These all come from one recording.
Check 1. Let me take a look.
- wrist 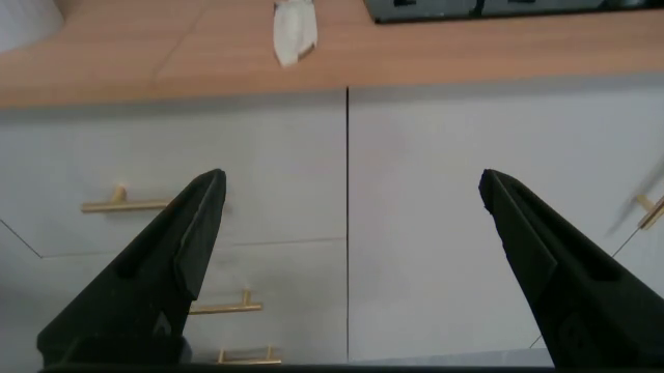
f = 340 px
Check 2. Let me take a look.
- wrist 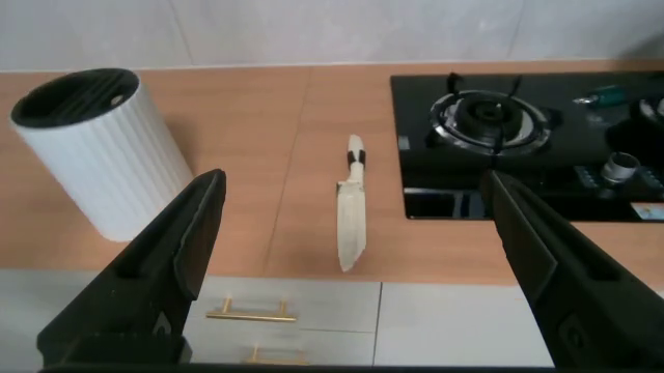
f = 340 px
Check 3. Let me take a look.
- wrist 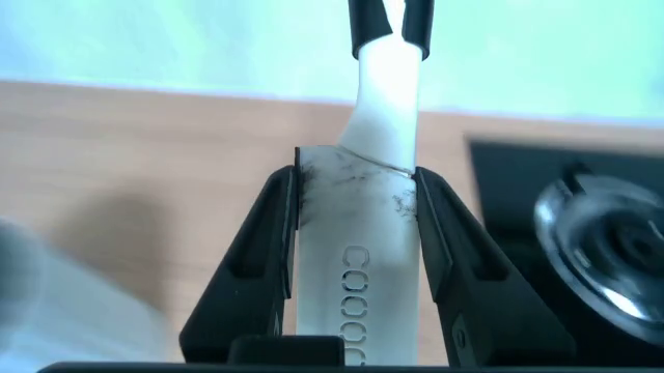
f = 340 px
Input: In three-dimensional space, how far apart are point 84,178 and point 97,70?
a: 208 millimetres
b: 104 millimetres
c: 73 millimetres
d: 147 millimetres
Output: a: 208 millimetres
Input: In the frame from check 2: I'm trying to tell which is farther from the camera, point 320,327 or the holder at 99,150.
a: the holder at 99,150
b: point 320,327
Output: b: point 320,327
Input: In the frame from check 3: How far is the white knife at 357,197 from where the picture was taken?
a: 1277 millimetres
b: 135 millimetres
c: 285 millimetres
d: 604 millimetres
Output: b: 135 millimetres
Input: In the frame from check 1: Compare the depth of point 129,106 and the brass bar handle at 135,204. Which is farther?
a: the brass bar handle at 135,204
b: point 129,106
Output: a: the brass bar handle at 135,204
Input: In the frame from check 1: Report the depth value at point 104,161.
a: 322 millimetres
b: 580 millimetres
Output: a: 322 millimetres
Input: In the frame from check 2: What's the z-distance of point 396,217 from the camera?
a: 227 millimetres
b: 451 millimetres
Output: b: 451 millimetres
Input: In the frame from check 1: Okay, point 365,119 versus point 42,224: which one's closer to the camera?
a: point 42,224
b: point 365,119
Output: b: point 365,119
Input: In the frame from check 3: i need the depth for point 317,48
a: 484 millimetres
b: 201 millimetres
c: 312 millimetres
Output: a: 484 millimetres
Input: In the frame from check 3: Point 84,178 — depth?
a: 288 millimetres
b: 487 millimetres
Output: b: 487 millimetres
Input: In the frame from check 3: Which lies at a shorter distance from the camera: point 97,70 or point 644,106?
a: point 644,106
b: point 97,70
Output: a: point 644,106
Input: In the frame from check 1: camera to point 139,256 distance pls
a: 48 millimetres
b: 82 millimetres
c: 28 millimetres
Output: b: 82 millimetres
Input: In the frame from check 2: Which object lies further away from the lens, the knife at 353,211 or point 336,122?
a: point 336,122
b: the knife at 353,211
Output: a: point 336,122
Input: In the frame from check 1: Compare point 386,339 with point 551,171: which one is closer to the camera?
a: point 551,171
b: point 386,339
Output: a: point 551,171
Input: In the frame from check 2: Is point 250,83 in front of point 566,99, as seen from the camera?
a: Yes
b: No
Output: b: No
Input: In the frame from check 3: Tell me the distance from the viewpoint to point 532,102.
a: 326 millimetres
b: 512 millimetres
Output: b: 512 millimetres
